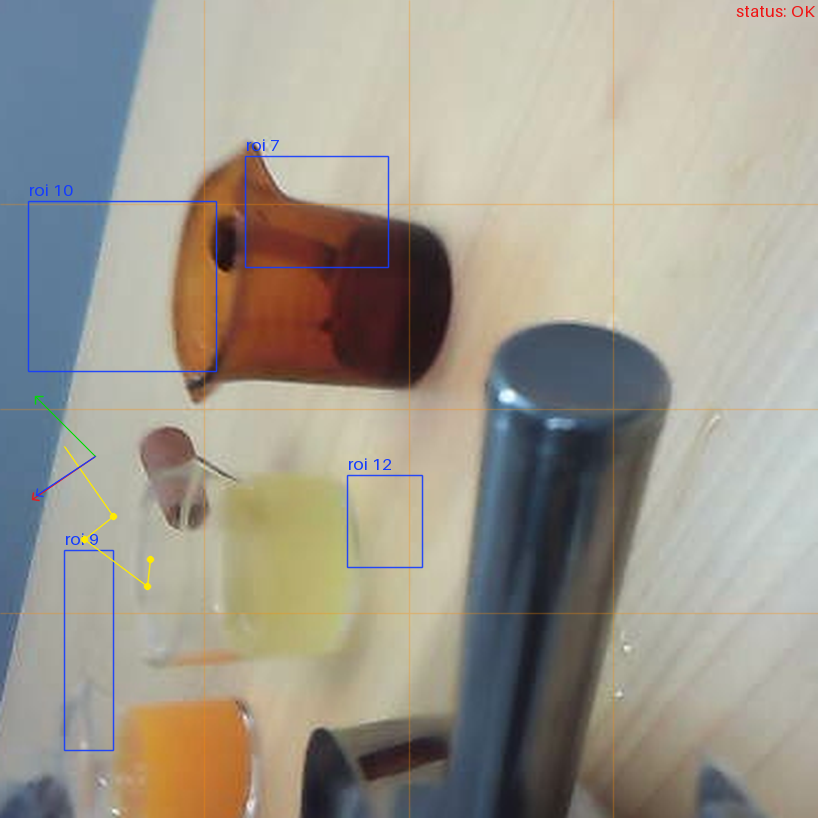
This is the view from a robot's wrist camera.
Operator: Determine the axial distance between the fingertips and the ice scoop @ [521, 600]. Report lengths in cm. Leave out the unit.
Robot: 1.8
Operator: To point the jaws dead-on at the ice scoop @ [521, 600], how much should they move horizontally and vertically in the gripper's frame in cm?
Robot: right: 1.3; up: 0.7
